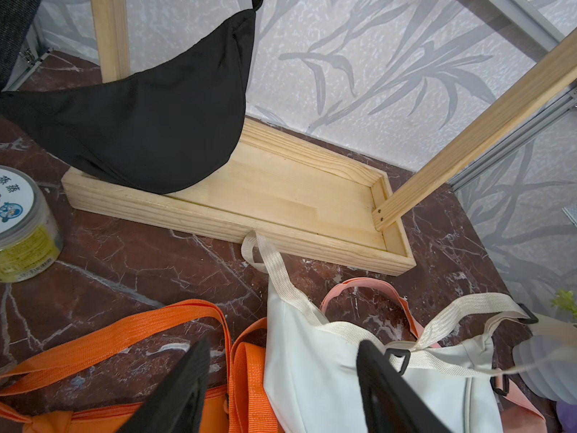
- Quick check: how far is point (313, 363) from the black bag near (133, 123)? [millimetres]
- 341 millimetres.
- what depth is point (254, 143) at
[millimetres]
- 512 millimetres.
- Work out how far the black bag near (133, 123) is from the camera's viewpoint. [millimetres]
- 298 millimetres.
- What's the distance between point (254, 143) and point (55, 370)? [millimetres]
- 429 millimetres.
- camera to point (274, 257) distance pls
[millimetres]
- 318 millimetres.
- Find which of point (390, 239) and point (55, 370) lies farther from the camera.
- Point (390, 239).
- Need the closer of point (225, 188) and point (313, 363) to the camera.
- Point (313, 363).
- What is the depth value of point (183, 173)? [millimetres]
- 332 millimetres.
